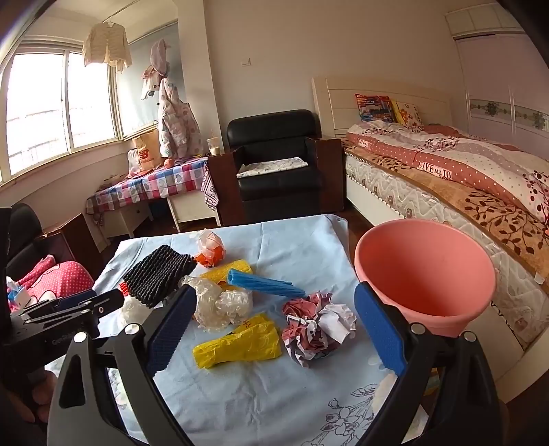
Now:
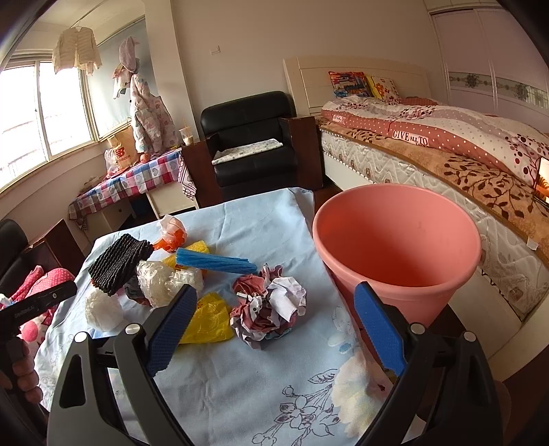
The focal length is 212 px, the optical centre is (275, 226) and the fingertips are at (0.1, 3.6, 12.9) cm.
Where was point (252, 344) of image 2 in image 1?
[303, 362]
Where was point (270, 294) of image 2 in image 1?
[319, 318]
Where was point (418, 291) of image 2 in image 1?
[440, 320]
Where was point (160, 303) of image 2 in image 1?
[207, 320]
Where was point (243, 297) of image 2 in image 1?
[295, 320]
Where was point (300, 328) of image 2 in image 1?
[344, 349]
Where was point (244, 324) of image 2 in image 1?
[300, 345]
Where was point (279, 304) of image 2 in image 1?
[332, 328]
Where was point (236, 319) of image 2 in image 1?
[291, 340]
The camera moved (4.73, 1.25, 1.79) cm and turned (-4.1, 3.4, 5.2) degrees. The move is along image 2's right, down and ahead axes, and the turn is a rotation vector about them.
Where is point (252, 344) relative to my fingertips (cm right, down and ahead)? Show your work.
In image 1: (303, 362)
Lens distortion: too large to triangulate
Depth ~ 15.9 cm
Right of the camera ~ -2.0 cm
Down from the camera ~ 10.0 cm
From the fingertips = (right, down, depth) - fingertips = (-2.0, 10.0, 15.9) - (0.1, 3.6, 12.9) = (-2.1, 6.4, 3.0) cm
Is that point where the fingertips would close? no
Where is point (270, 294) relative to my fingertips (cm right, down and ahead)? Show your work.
In image 1: (319, 318)
Lens distortion: too large to triangulate
Depth ~ 19.5 cm
Right of the camera ~ -0.5 cm
Down from the camera ~ 6.5 cm
From the fingertips = (right, down, depth) - fingertips = (-0.5, 6.5, 19.5) - (0.1, 3.6, 12.9) = (-0.6, 2.9, 6.6) cm
Is that point where the fingertips would close? no
